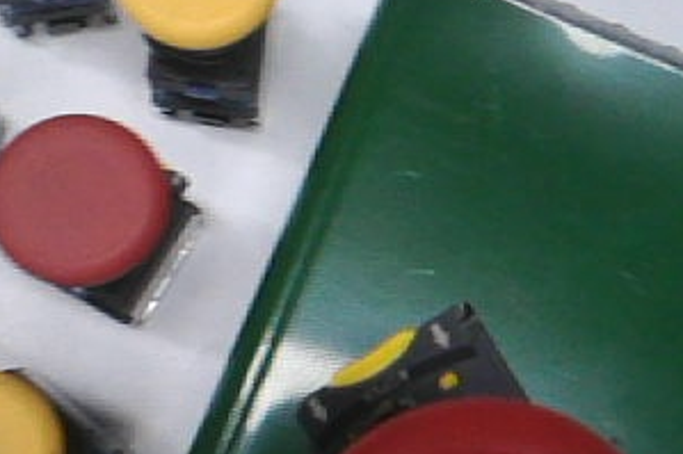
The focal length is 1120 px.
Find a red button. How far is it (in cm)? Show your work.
Position in the image: (76, 188)
Endpoints: (16, 138), (140, 262)
Size in pixels = sqrt((140 - 16)^2 + (262 - 138)^2) = 175 px
Actual size ≈ 3.8 cm
Depth = focal length * actual size / size in pixels = 1120 * 3.8 / 175 = 24.3 cm
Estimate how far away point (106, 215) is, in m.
0.25
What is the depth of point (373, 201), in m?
0.26
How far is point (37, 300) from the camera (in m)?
0.32
